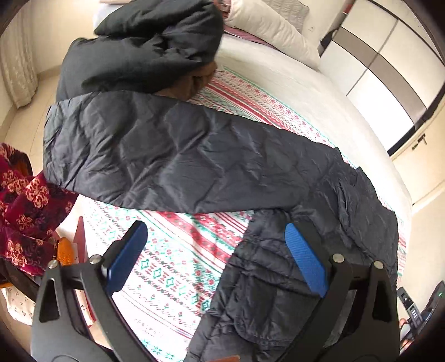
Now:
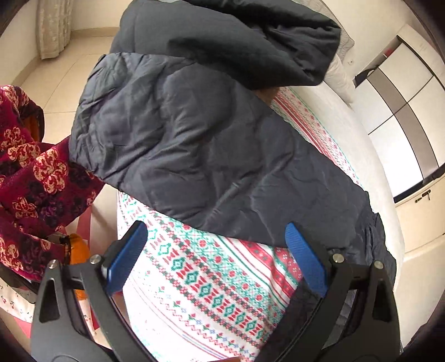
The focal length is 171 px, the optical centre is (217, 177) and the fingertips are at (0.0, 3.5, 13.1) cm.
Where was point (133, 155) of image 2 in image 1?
[77, 167]
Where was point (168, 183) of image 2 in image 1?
[97, 179]
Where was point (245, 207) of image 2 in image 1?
[154, 184]
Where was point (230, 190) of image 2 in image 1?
[142, 174]
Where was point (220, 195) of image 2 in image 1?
[134, 179]
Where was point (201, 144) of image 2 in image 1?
[113, 147]
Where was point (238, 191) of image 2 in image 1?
[148, 173]
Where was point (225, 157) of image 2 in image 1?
[133, 151]
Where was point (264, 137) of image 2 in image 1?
[169, 126]
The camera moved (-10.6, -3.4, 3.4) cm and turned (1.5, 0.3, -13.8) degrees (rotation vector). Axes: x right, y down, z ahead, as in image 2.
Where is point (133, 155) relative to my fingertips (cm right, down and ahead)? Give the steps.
Match in image 1: (77, 167)
Lens distortion: too large to triangulate
Depth by eye ~ 13.3 cm
Right of the camera ~ -7.2 cm
Down from the camera ~ -1.9 cm
Offset = (right, down, depth) - fingertips = (-7.2, -1.9, 13.3) - (0.0, 3.5, 13.1) = (-7.2, -5.4, 0.2) cm
Would closing now pinch that exact spot? no
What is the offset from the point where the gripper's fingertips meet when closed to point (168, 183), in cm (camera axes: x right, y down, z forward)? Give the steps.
Match in image 1: (97, 179)
Lens distortion: too large to triangulate
Depth by eye ~ 13.9 cm
Right of the camera = (x - centre x) * depth / focal length = (168 - 217) * 13.9 / 171 = -4.0 cm
Down from the camera = (y - centre y) * depth / focal length = (183 - 177) * 13.9 / 171 = 0.5 cm
Offset = (right, down, depth) - fingertips = (-4.0, 0.5, 13.9) - (0.0, 3.5, 13.1) = (-4.0, -3.0, 0.8) cm
Would closing now pinch that exact spot? no
